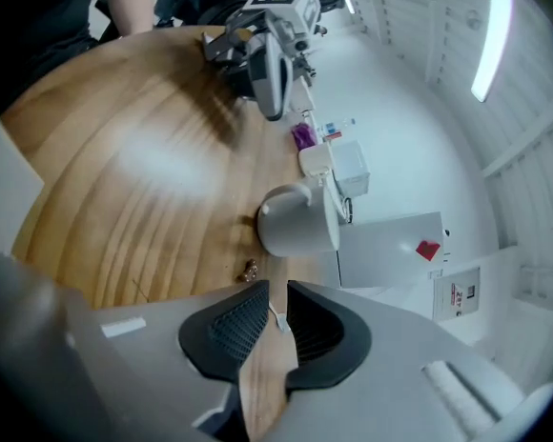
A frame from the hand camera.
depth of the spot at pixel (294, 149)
383 millimeters.
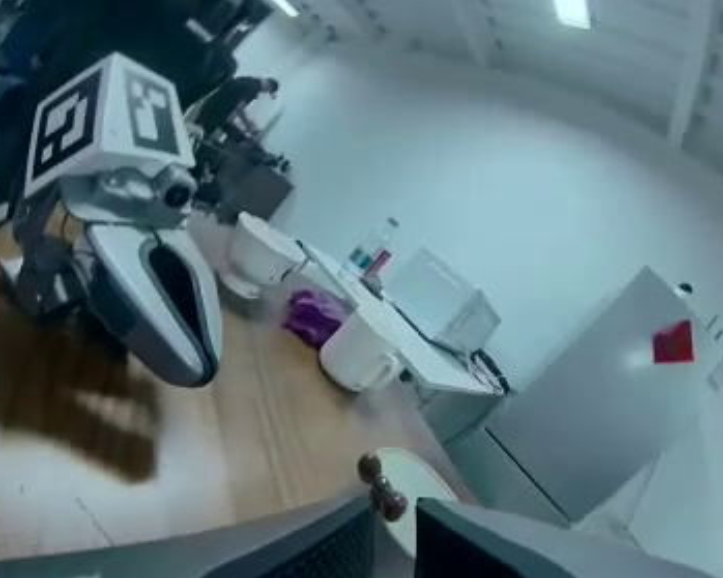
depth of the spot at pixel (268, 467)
210 millimeters.
